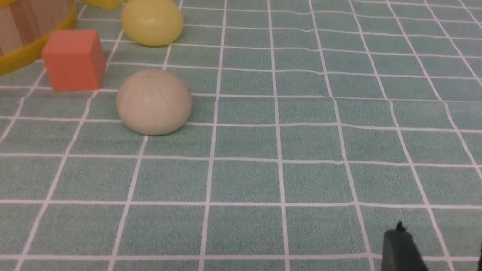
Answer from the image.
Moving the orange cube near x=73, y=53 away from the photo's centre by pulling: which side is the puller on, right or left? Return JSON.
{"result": "left"}
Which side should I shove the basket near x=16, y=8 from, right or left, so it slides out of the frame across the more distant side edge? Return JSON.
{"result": "left"}
